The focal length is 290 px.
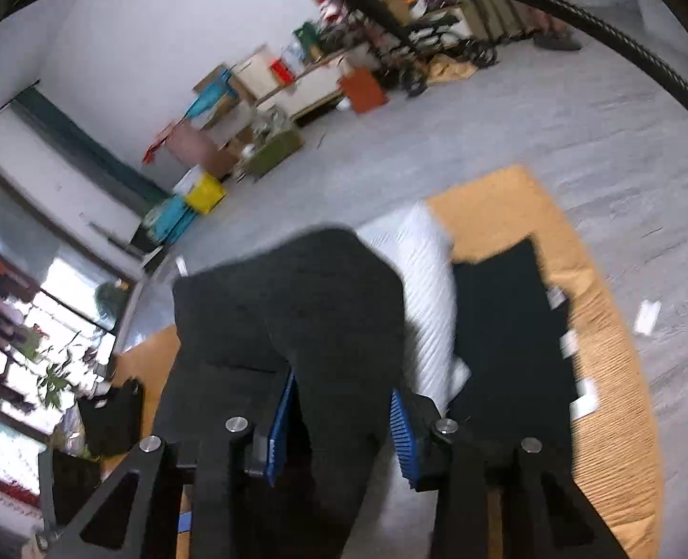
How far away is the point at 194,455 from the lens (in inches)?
2.42

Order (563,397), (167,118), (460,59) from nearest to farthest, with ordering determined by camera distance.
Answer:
(563,397) → (460,59) → (167,118)

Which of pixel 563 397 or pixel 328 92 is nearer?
pixel 563 397

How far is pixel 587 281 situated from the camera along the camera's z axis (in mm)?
214

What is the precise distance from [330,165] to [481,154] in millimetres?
780

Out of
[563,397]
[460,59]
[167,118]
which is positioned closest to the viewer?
[563,397]

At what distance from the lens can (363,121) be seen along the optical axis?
1586 mm

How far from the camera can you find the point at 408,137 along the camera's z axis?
1.268 m

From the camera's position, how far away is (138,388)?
17.97 inches

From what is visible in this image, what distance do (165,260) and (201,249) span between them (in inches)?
27.53

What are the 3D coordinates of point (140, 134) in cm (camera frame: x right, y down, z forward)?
(-190.9, -141.4, 205.4)

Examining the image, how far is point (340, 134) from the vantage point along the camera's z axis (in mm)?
1631

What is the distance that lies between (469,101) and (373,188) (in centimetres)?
74.6

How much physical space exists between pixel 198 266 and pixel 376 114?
1437 mm

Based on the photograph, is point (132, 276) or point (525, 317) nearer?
point (525, 317)

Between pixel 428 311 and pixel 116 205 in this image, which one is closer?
pixel 428 311

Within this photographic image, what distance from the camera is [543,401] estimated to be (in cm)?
15.4

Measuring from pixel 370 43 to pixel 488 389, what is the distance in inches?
74.77

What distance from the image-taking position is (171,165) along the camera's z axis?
2.221 metres

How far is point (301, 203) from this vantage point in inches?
55.29

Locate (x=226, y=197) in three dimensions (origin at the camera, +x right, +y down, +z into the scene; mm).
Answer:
(-892, -630, 2068)

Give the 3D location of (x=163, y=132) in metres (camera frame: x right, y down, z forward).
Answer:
(-1.510, -1.273, 1.941)

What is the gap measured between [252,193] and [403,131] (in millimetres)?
1030
